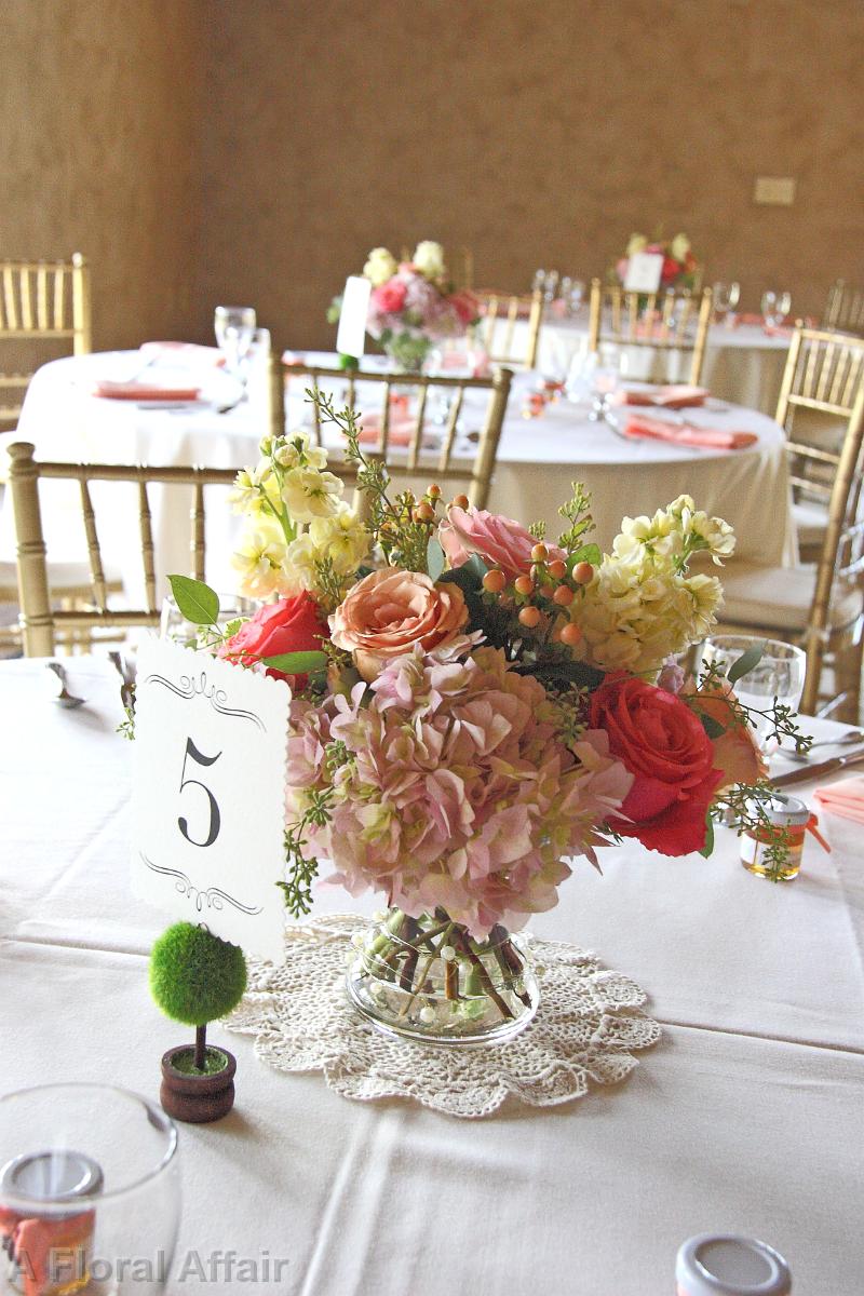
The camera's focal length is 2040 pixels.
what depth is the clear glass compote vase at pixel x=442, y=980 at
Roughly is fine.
4 ft.
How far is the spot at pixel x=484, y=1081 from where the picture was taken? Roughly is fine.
4 ft.
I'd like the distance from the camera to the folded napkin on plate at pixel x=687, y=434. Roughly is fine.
11 ft.
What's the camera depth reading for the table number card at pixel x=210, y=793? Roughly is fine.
4 ft.
